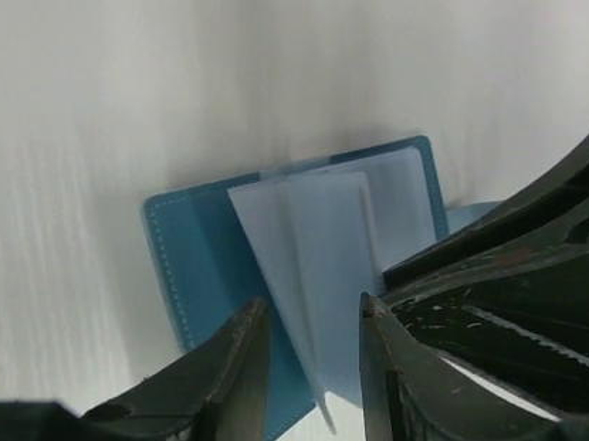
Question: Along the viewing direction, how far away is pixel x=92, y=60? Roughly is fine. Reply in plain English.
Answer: Pixel x=92, y=60 is at a depth of 21 cm.

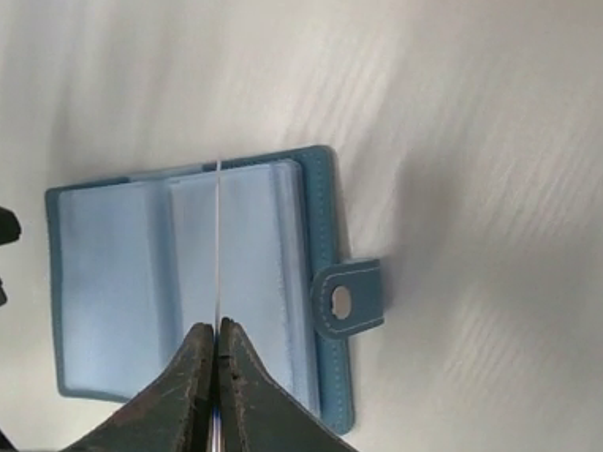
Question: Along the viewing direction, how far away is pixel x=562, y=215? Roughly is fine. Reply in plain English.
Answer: Pixel x=562, y=215 is at a depth of 18 cm.

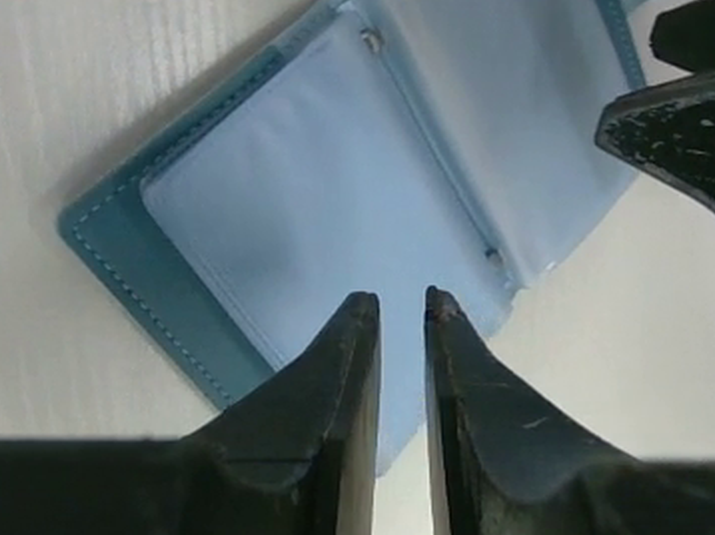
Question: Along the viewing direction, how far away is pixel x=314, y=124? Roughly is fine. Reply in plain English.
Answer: Pixel x=314, y=124 is at a depth of 17 cm.

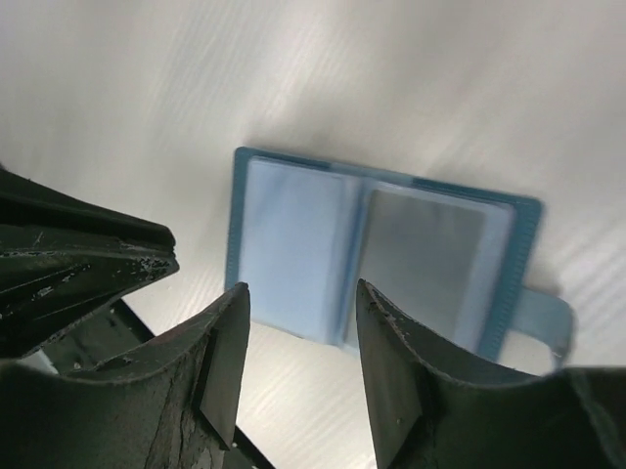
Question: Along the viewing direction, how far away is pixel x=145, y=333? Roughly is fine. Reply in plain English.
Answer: Pixel x=145, y=333 is at a depth of 31 cm.

